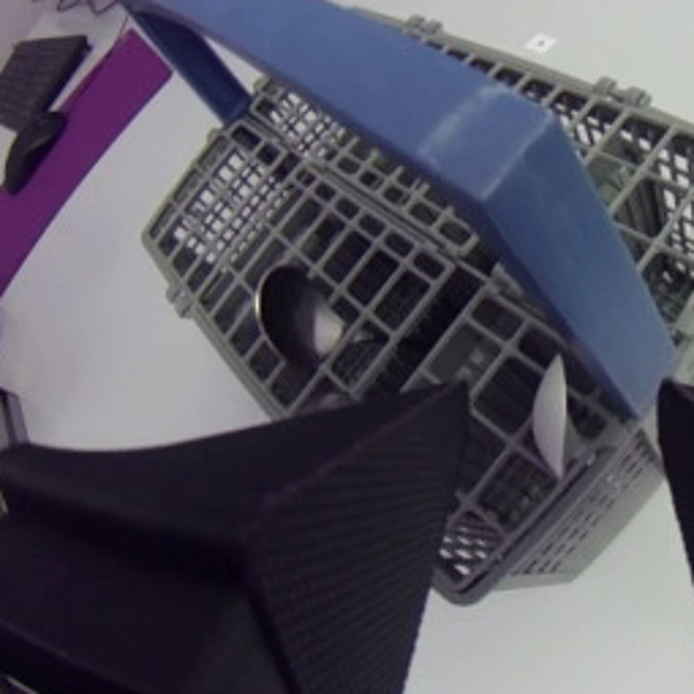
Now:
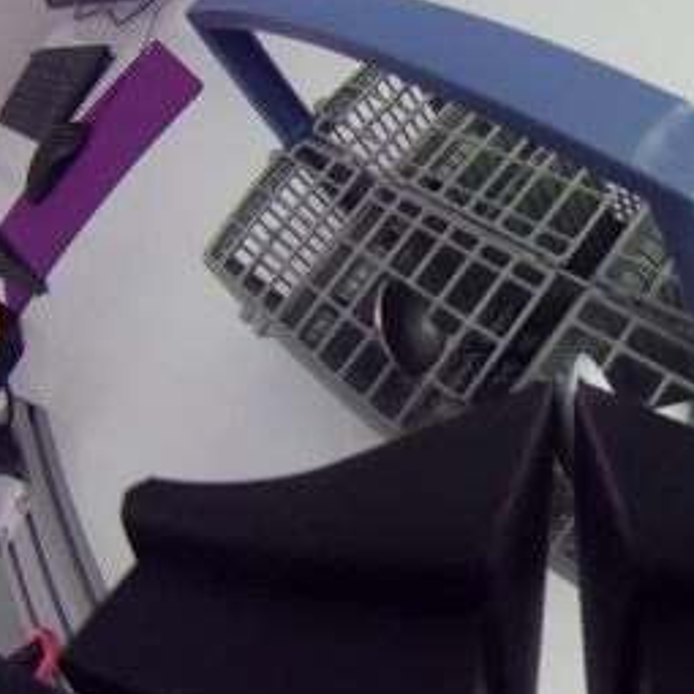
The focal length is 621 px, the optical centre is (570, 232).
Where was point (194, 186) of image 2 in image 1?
[158, 173]
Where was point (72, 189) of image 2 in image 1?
[47, 178]
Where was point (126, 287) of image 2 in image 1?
[92, 274]
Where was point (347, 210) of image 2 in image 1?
[271, 192]
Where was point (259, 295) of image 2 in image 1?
[185, 275]
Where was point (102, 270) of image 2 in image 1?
[71, 258]
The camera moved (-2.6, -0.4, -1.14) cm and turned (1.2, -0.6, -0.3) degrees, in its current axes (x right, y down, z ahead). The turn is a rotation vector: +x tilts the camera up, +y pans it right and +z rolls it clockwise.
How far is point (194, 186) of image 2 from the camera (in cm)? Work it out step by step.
Same point in image 1: (158, 173)
Lens distortion: too large to triangulate
Depth by eye ≈ 46.8 cm
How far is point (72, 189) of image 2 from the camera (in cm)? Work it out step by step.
Same point in image 1: (47, 178)
Lens distortion: too large to triangulate
Depth by eye ≈ 54.3 cm
